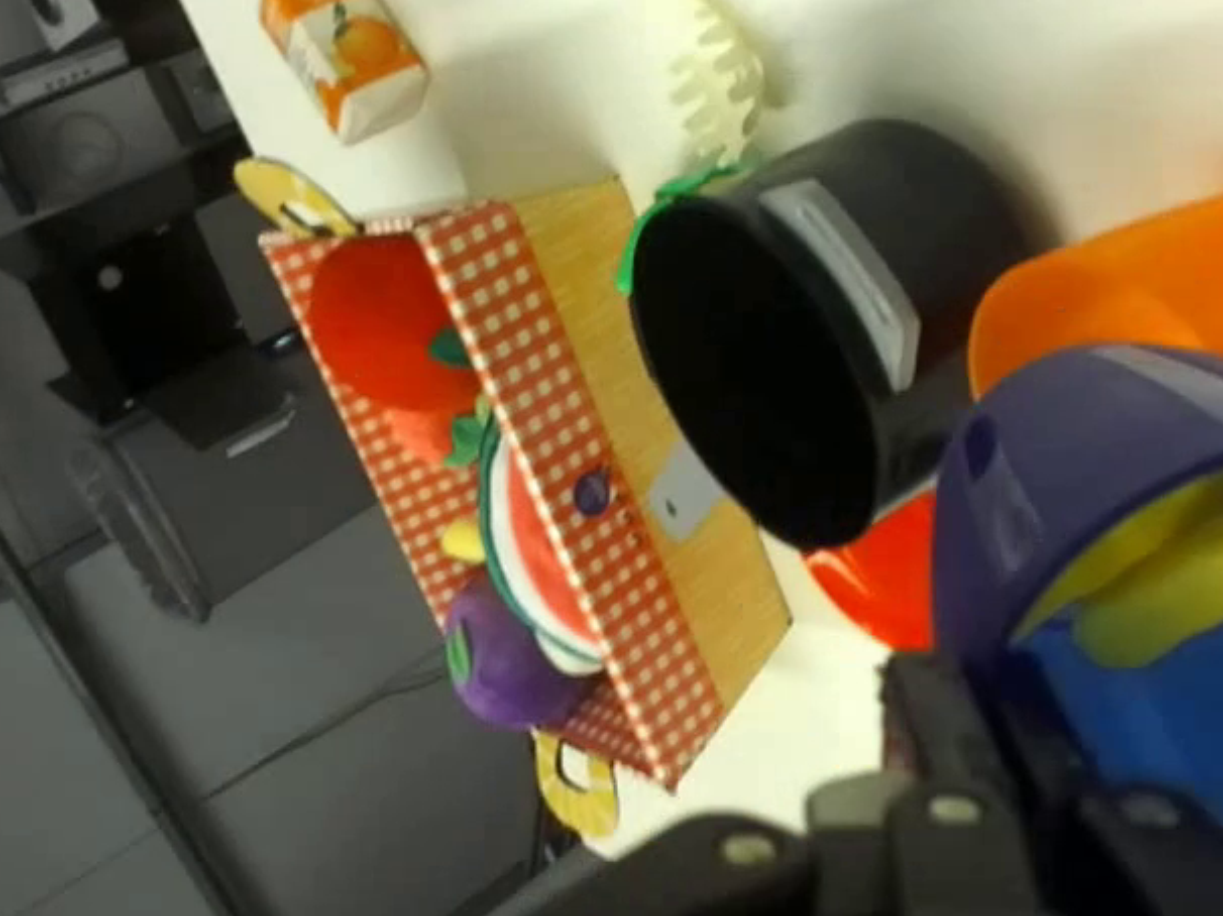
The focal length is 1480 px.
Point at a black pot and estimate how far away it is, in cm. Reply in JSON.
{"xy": [957, 243], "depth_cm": 40.2}
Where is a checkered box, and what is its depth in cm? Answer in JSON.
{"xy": [626, 616], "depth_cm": 60.4}
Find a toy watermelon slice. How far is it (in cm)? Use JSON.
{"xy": [541, 576], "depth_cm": 60.2}
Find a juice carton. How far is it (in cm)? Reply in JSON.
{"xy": [344, 41], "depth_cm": 66.6}
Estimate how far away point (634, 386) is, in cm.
60.4
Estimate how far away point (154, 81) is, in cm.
246.2
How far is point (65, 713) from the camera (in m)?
2.77
